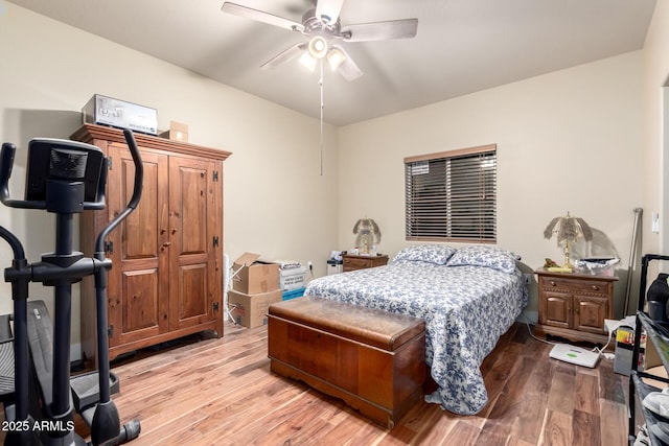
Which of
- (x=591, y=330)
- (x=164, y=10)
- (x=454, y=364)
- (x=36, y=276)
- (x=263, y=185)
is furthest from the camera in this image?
(x=263, y=185)

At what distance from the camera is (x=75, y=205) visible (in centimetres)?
120

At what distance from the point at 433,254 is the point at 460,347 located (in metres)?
1.94

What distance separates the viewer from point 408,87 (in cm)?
383

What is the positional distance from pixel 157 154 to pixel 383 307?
2263 mm

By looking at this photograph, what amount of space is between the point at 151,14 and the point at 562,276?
4.20m

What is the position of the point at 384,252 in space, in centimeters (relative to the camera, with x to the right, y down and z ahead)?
(75, 44, 488)

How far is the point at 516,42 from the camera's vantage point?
9.51ft

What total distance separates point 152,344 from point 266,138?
2716 mm

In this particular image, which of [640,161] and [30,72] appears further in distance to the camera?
[640,161]

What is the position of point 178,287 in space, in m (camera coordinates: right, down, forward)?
(-1.41, 0.58, 2.91)

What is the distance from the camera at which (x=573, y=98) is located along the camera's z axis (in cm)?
338

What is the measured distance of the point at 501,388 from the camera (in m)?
2.27

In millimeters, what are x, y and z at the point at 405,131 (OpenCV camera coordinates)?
(1016, -1324, 4660)

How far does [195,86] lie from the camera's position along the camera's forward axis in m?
3.51

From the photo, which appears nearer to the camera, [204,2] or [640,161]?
[204,2]

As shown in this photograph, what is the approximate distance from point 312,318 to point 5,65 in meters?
2.95

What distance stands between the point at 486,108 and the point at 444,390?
3.30 metres

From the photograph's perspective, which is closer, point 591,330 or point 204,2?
point 204,2

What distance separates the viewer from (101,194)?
1.36m

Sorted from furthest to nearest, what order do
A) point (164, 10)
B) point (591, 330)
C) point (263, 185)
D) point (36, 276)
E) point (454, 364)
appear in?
point (263, 185) > point (591, 330) > point (164, 10) > point (454, 364) > point (36, 276)

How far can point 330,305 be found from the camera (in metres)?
2.48

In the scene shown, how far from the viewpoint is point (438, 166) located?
4.36 m
